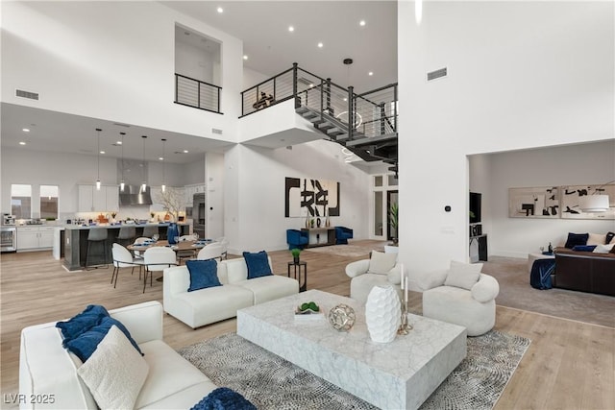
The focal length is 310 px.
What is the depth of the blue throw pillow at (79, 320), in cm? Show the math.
Edges: (61, 332), (105, 308)
Real span ≈ 31.8 cm
Span in pixels = √((105 - 61)² + (332 - 308)²) = 50 px
Depth = focal length · real span / span in pixels = 310 · 31.8 / 50 = 197.2 cm
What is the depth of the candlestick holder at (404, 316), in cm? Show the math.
Edges: (407, 301), (402, 334)
Real span ≈ 29.0 cm
Span in pixels = √((407 - 402)² + (334 - 301)²) = 33 px
Depth = focal length · real span / span in pixels = 310 · 29.0 / 33 = 272.4 cm
